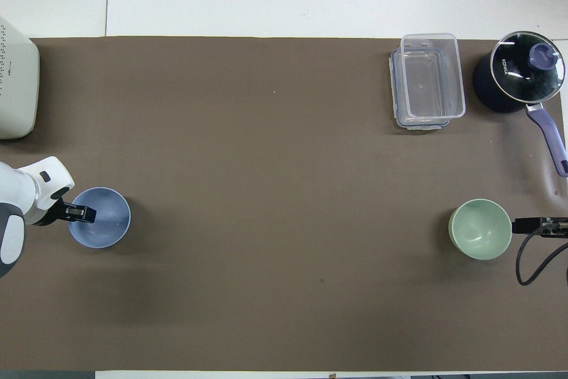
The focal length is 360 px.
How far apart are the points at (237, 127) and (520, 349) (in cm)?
82.5
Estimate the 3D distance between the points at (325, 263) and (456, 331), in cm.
32.9
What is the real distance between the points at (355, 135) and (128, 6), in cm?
65.7
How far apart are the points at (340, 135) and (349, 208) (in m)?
0.178
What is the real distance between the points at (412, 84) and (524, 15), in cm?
35.3
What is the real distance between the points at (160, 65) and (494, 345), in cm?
102.4
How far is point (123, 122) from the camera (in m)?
0.878
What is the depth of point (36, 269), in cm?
84.0
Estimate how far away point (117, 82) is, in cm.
88.8
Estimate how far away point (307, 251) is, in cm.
84.2
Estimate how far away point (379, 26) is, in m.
0.908
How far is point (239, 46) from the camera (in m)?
0.893
